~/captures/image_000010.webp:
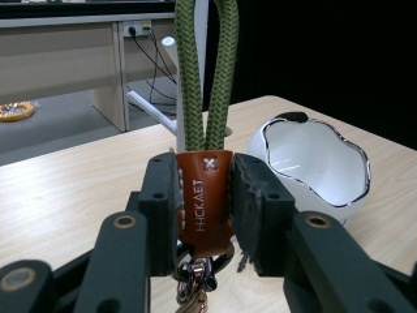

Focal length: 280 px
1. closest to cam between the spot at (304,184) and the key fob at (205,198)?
The key fob at (205,198) sits closer.
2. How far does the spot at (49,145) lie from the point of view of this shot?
Close to 165.6 cm.
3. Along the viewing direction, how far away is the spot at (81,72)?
About 150.1 cm from the camera.
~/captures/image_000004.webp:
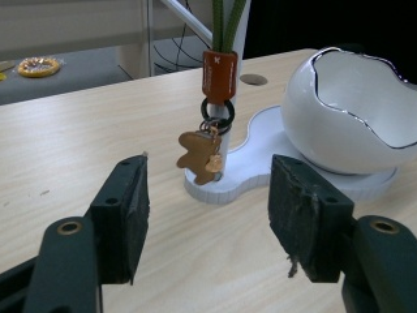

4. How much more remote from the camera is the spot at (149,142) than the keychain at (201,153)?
The gap is 9.6 cm.
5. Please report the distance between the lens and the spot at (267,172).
The depth is 29.1 cm.
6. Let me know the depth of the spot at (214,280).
Around 21.1 cm.
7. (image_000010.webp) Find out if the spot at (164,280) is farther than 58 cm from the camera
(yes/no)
No
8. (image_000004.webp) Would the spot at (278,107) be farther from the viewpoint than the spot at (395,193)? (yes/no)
Yes
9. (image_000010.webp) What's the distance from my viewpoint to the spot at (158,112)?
Close to 23.5 cm.
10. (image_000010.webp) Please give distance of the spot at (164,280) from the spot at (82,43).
Straight line: 149.2 cm.
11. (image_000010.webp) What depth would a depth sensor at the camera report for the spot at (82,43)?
The spot at (82,43) sits about 142.7 cm away.
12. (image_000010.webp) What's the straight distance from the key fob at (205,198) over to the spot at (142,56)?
Looks like 171.8 cm.
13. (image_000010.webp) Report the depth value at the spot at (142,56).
Estimated at 165.6 cm.
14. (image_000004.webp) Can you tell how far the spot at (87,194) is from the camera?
Roughly 26.3 cm.
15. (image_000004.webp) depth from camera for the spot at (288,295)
Its depth is about 21.0 cm.
